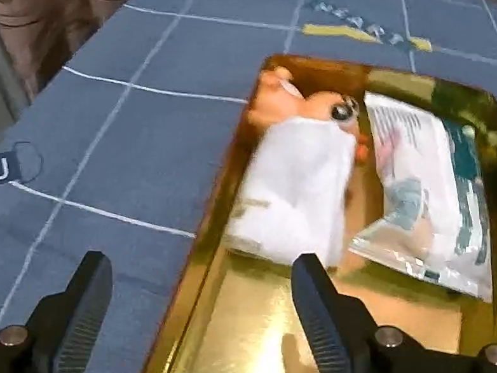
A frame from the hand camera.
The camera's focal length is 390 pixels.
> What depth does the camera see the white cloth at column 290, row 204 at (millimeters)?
about 204 mm
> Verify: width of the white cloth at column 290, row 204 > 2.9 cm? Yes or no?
yes
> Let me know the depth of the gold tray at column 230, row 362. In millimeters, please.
about 179 mm
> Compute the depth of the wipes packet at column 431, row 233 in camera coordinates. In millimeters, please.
about 176 mm
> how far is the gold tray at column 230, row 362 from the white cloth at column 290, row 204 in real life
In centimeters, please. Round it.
about 9 cm
